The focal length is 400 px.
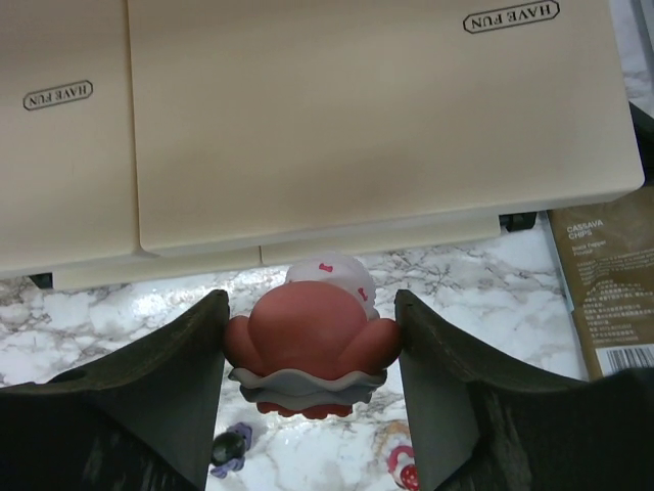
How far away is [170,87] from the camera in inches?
7.92

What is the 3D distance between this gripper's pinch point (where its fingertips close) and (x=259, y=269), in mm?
286

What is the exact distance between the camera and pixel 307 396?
0.12 meters

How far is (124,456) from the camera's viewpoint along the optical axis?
0.07m

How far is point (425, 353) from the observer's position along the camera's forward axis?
0.340ft

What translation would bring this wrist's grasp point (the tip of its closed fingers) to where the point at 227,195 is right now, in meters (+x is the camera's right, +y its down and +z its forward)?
(-0.043, -0.044, 0.043)

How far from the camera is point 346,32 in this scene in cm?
19.3

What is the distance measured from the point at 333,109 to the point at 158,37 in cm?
10.0

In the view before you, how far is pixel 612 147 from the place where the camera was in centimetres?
17.2

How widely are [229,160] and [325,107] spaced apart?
53 millimetres

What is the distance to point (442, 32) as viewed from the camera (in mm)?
187

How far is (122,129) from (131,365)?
161 millimetres

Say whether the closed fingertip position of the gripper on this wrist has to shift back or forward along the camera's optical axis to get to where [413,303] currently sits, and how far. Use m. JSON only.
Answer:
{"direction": "back", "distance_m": 0.021}

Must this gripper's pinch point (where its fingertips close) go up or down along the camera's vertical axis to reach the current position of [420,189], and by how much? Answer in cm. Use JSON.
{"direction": "up", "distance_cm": 4.6}

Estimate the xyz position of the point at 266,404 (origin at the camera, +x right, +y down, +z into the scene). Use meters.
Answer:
(-0.019, 0.048, 0.123)

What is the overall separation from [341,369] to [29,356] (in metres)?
0.49

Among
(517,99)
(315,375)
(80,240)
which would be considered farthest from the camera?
(80,240)

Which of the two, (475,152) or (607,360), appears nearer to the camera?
(475,152)

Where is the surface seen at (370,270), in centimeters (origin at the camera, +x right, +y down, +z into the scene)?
(4.2, 2.3, 41.2)

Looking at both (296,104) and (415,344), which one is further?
(296,104)

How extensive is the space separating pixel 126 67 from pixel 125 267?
10.26 inches

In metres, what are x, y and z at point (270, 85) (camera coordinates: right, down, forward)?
(-0.029, -0.079, 0.195)

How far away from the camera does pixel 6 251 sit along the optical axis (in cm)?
20.5

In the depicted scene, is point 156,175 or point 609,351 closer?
point 156,175

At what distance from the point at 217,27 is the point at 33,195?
129 millimetres

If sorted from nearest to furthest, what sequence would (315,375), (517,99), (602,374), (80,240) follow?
(315,375) → (517,99) → (80,240) → (602,374)

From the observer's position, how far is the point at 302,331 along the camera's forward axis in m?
0.12
